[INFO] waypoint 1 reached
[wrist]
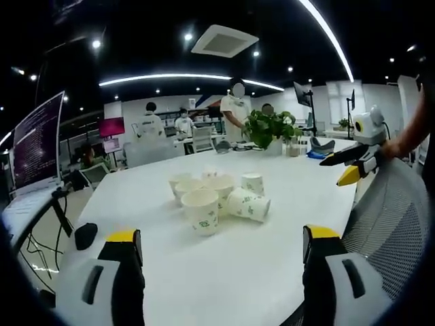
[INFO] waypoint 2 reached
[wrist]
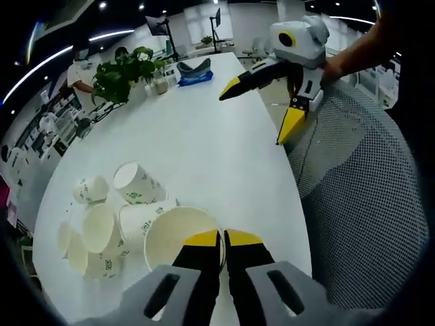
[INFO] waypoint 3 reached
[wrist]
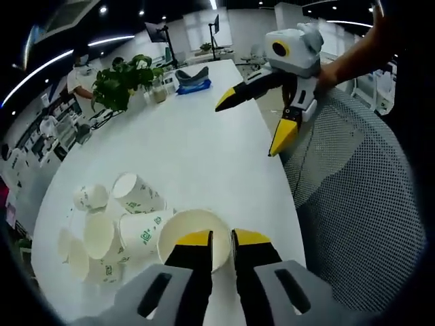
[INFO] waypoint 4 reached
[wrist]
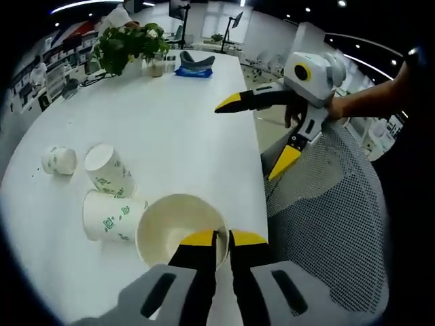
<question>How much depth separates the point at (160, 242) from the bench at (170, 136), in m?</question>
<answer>0.196</answer>
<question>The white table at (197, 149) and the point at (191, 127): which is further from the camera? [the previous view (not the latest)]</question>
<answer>point at (191, 127)</answer>
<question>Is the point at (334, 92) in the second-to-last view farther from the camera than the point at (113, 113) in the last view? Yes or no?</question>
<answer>No.</answer>
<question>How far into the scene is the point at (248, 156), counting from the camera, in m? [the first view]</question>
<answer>0.972</answer>
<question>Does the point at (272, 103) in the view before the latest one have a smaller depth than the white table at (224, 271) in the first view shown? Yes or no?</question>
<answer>No.</answer>
